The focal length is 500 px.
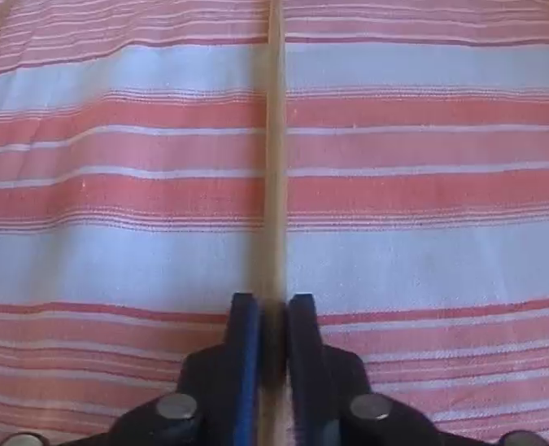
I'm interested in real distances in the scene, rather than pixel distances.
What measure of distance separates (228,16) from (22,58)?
0.309 feet

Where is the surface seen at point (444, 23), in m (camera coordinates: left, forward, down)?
(-0.069, 0.182, -0.079)

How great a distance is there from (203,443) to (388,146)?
109 mm

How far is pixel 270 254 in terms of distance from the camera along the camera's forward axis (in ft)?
0.447

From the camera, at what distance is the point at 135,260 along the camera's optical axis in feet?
0.450

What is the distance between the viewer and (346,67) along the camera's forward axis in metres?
0.172

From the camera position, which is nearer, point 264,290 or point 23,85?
point 264,290

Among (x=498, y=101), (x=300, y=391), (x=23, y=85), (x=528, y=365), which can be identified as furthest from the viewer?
(x=23, y=85)

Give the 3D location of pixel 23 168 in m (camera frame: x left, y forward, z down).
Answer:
(0.089, 0.160, -0.018)

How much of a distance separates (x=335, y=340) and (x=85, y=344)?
65mm

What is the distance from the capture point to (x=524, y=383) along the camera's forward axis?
0.365 ft

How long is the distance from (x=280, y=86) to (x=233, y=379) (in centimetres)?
11.2

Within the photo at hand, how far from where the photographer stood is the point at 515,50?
0.171 meters

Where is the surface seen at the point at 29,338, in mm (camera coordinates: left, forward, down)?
(69, 127, 34)

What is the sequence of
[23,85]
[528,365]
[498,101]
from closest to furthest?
[528,365]
[498,101]
[23,85]

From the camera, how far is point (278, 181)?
149 mm

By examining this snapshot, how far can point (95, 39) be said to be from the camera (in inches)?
7.62

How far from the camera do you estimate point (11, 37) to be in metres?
0.204

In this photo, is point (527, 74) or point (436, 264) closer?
point (436, 264)

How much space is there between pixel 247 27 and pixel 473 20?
9.4cm

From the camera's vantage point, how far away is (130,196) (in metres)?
0.148

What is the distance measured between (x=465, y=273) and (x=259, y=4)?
137mm
